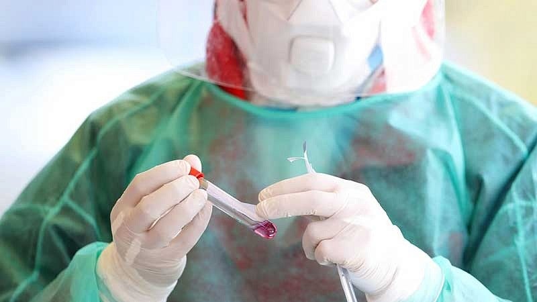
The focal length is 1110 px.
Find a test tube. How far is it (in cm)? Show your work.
Position in the image: (235, 208)
Edge pixels: (190, 174), (274, 236)
Apparent size = √((274 - 190)² + (236 - 174)²) = 104 px
True size ≈ 9.3 cm
Depth = focal length · true size / apparent size = 1110 · 9.3 / 104 = 99.3 cm
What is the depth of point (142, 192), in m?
1.02
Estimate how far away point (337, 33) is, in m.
1.06
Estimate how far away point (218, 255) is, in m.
1.15
